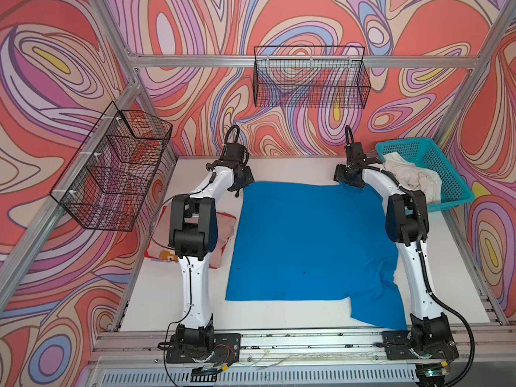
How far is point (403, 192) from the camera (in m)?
0.698
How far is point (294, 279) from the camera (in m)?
0.867
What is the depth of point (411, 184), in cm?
110.3
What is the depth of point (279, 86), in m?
1.027
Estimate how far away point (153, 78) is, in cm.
98.5
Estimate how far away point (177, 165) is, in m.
1.218
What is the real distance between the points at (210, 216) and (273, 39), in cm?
65.1
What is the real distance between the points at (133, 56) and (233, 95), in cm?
34.7
